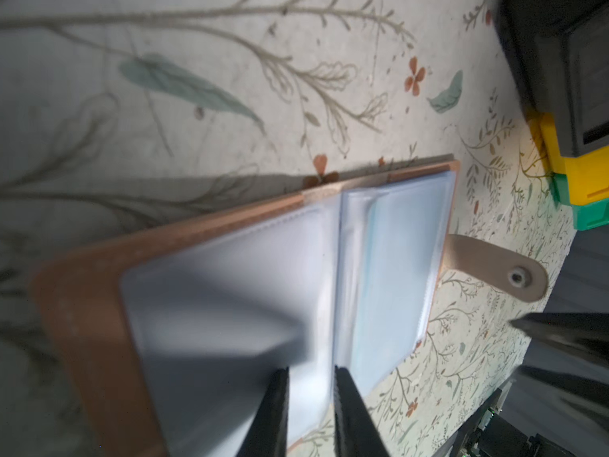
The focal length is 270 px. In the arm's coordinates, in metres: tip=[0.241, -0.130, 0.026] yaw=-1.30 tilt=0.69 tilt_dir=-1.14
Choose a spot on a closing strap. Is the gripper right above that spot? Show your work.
Closing strap: pixel (506, 273)
Spot straight below the gripper: (301, 373)
Error right in the picture ~ 0.110 m
Error up in the picture ~ 0.012 m
Picture right, in the arm's axes = (cos(yaw), sin(yaw)) = (cos(-1.30), sin(-1.30)) = (0.267, -0.964)
Picture up, in the arm's axes = (-sin(yaw), cos(yaw)) = (0.964, 0.267)
Move = error right * picture right + error up * picture up = 0.110 * (0.267, -0.964) + 0.012 * (0.964, 0.267) = (0.041, -0.103) m
New position = tip + move = (0.241, -0.130) + (0.041, -0.103) = (0.282, -0.233) m
Length of the move = sqrt(0.041**2 + (-0.103)**2) = 0.111 m
Lined up (within 0.02 m)? 0.111 >= 0.02, so no
